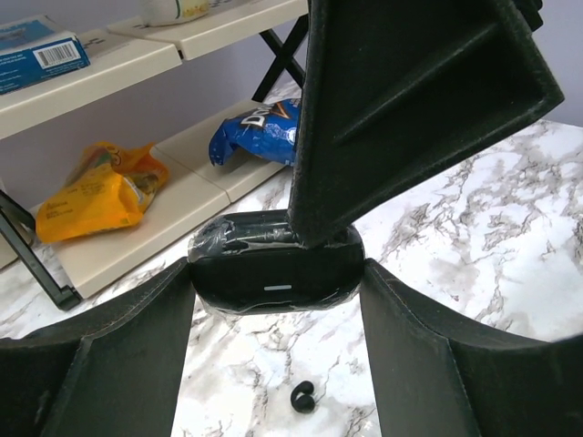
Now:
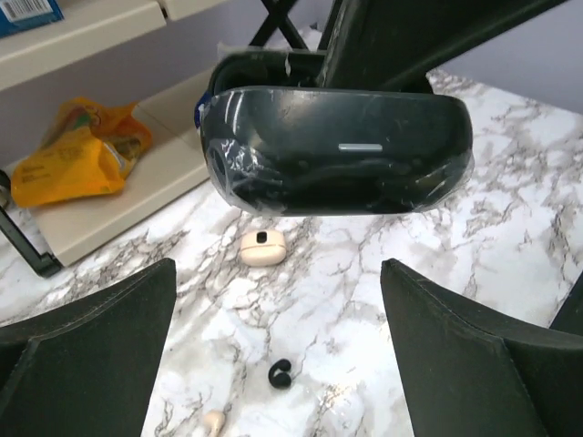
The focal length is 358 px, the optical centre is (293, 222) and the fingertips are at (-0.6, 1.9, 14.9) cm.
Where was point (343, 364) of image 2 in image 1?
[369, 385]
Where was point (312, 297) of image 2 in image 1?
[332, 317]
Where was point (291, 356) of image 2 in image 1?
[313, 378]
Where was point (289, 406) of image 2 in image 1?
[314, 431]
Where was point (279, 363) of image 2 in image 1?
[301, 386]
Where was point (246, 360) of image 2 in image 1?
[267, 384]
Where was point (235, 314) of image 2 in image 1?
[254, 338]
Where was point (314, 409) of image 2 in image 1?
[341, 433]
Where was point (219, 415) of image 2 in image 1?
out of view
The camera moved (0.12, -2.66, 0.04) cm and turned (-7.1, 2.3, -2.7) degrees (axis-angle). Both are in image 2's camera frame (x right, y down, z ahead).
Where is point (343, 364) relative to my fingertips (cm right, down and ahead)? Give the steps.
In image 1: (369, 385)
Lens distortion: small
With the camera's turn undone = (369, 385) rotated by (7.1, -2.3, 2.7) degrees = (345, 336)
Parallax in y = 336 − 364 = -28 px
Pixels from centre = 336 − 222 = 114 px
Depth = (focal length × move down − pixels from centre × move ahead) ÷ parallax = (358 × (-2.66) − 114 × 0.04) ÷ (-28) = (-952.28 − 4.56) ÷ (-28) = -956.84 ÷ (-28) = 34.2 cm
Right of the camera = (x − centre x) × depth ÷ focal length = (343 − 293) × 34.2 ÷ 358 = 4.8 cm
Down from the camera = (y − centre y) × depth ÷ focal length = (364 − 222) × 34.2 ÷ 358 = 13.6 cm
Offset = (right, down, depth) − fingertips = (4.8, 13.6, 34.2) − (-0.6, 1.9, 14.9) = (5.4, 11.7, 19.3) cm
Between the fingers? no
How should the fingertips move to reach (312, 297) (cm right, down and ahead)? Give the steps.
In image 1: (332, 317)
Lens distortion: small
With the camera's turn undone = (332, 317) rotated by (7.1, -2.3, 2.7) degrees = (313, 272)
Parallax in y = 272 − 297 = -25 px
Pixels from centre = 272 − 222 = 50 px
Depth = (focal length × move down − pixels from centre × move ahead) ÷ parallax = (358 × (-2.66) − 50 × 0.04) ÷ (-25) = (-952.28 − 2) ÷ (-25) = -954.28 ÷ (-25) = 38.2 cm
Right of the camera = (x − centre x) × depth ÷ focal length = (312 − 293) × 38.2 ÷ 358 = 2.0 cm
Down from the camera = (y − centre y) × depth ÷ focal length = (297 − 222) × 38.2 ÷ 358 = 8.0 cm
Offset = (right, down, depth) − fingertips = (2.0, 8.0, 38.2) − (-0.6, 1.9, 14.9) = (2.6, 6.1, 23.3) cm
Between the fingers? no
